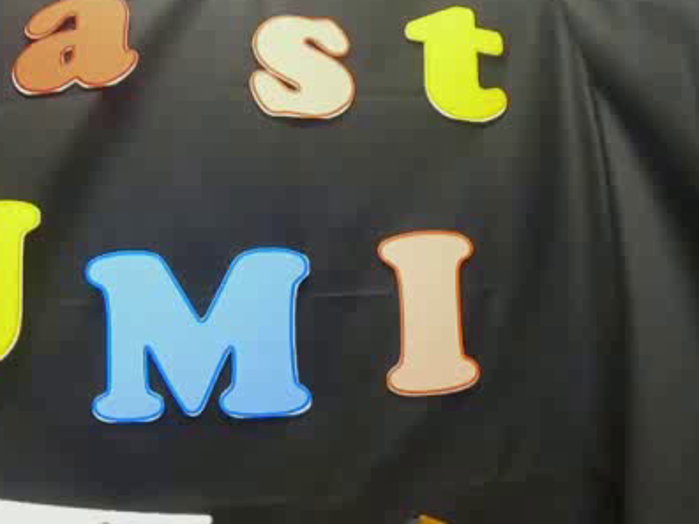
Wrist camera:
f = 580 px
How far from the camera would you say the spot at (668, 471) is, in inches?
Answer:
It's about 29.5 in away.
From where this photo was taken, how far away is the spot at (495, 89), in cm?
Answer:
Somewhere near 104.9 cm.
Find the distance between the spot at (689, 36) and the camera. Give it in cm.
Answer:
I'd estimate 79.0 cm.
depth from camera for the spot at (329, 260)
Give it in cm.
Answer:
Around 91.3 cm.
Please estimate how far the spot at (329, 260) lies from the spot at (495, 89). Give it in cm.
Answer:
The distance is about 52.1 cm.
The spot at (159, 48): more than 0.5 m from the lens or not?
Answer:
yes
